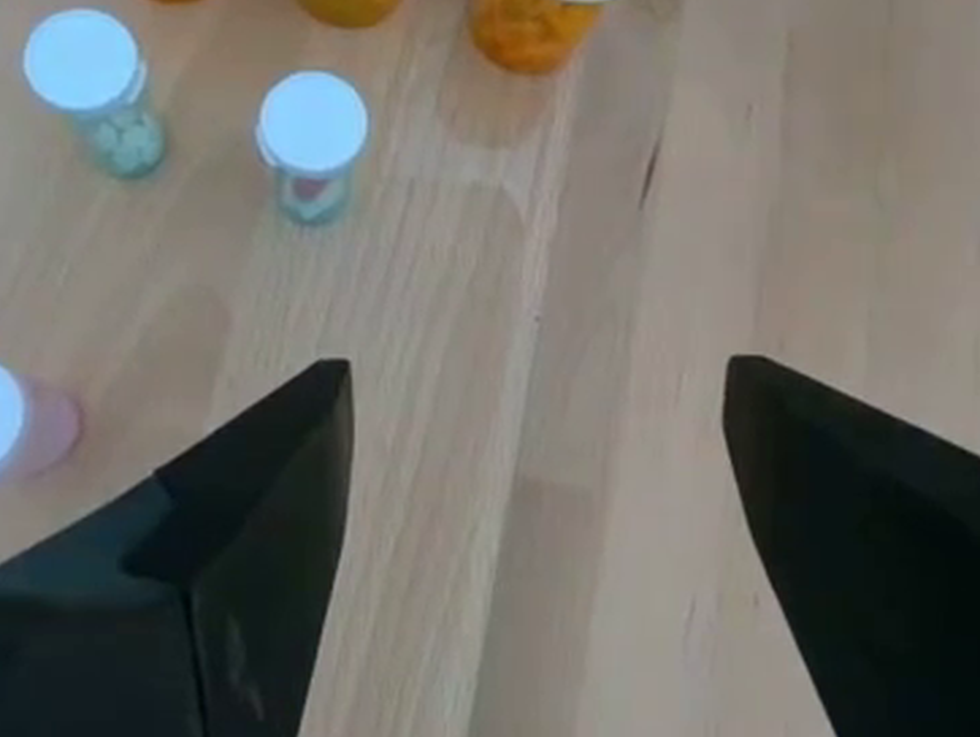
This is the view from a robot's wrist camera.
gripper too close to the small white-capped bottle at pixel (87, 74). which way should it move sideways, left or right?
a: left b: right
-> b
If the goal is to close the gap to the small white-capped bottle, should the gripper travel up or down in the image?
a: down b: up
-> b
